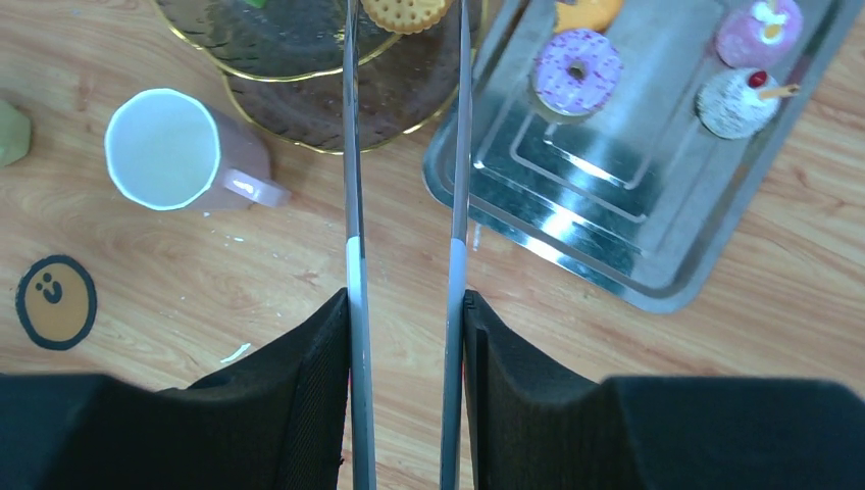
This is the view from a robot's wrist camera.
Query: After rotating the frame by 180°, which direction from the pink mug, right or left, would you look to find the purple doughnut?
Result: left
Query: If the wrist camera rolled 180 degrees about its lens axis, on which side of the purple doughnut would the pink mug appear, right or left?
Result: right
Query: Where should a robot be, left or right of the steel tray at <617, 191>, to push it away from the side edge of the picture it's nearest?
Result: right
Query: Once the photo is flipped left to right, which side of the frame holds the steel tray at <617, 191>, left or right?
Result: left
